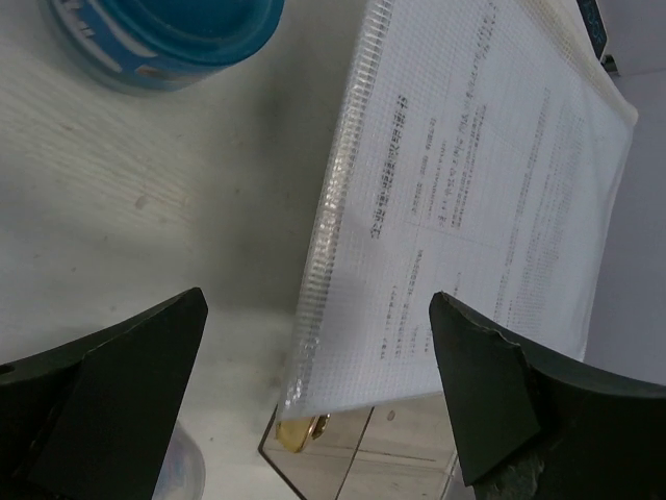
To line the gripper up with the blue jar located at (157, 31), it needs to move 4.4 cm left.
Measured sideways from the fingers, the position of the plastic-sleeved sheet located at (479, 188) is 8.4 cm right.
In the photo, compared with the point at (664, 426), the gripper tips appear higher.
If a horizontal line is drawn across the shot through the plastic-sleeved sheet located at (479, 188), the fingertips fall below it.
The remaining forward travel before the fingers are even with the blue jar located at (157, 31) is 4.0 cm.
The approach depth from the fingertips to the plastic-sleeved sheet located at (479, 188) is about 8.5 cm.
